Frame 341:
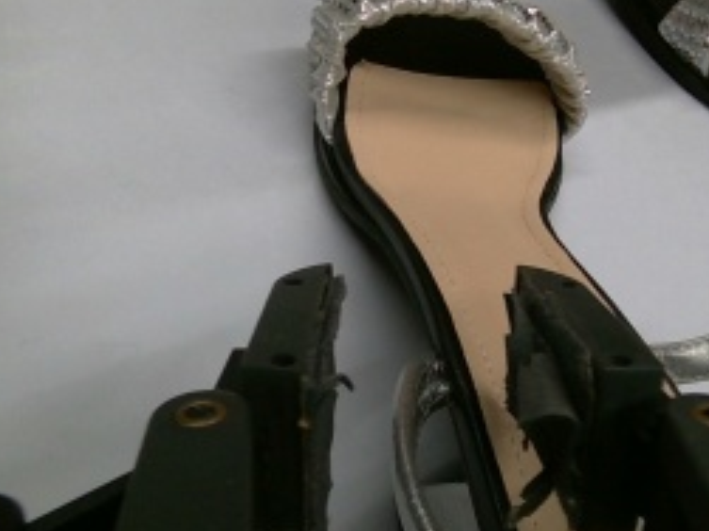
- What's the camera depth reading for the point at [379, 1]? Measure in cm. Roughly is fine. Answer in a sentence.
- The distance between the lens and the point at [379, 1] is 17cm.
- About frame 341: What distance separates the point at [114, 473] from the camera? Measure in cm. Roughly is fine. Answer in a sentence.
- The distance between the lens and the point at [114, 473] is 13cm.
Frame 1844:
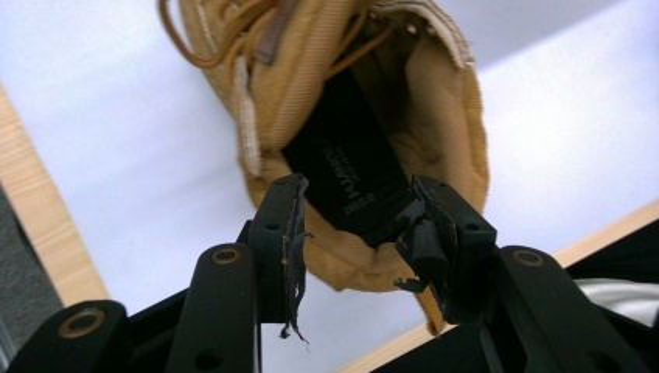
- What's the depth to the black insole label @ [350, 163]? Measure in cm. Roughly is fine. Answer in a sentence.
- The black insole label @ [350, 163] appears at a camera distance of 21cm.
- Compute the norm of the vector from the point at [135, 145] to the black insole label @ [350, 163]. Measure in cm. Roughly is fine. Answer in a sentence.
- The distance separating the point at [135, 145] and the black insole label @ [350, 163] is roughly 17cm.
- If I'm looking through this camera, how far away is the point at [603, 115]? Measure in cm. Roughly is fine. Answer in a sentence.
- The distance between the lens and the point at [603, 115] is 28cm.
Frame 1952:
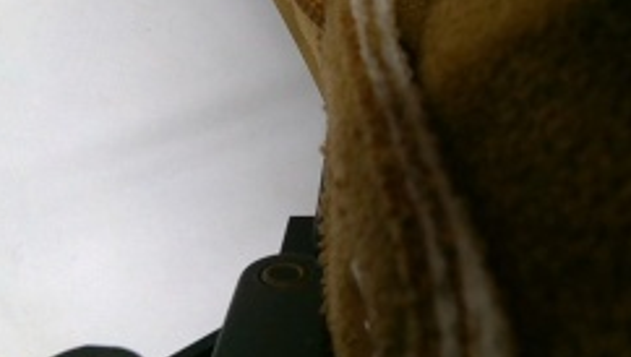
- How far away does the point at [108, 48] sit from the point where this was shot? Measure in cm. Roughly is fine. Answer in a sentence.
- As far as I can tell, the point at [108, 48] is 18cm from the camera.
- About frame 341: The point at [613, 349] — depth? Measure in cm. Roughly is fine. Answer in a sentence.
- The point at [613, 349] has a depth from the camera of 8cm.
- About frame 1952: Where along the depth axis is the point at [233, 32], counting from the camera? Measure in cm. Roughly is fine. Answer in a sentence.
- The point at [233, 32] lies at roughly 17cm from the camera.
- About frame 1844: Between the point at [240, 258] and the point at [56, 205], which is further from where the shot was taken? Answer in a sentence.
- Of the point at [56, 205] and the point at [240, 258], the camera is farther from the point at [56, 205].
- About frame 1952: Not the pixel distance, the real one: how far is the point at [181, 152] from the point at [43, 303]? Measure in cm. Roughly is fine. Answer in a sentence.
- The Euclidean distance from the point at [181, 152] to the point at [43, 303] measures 7cm.
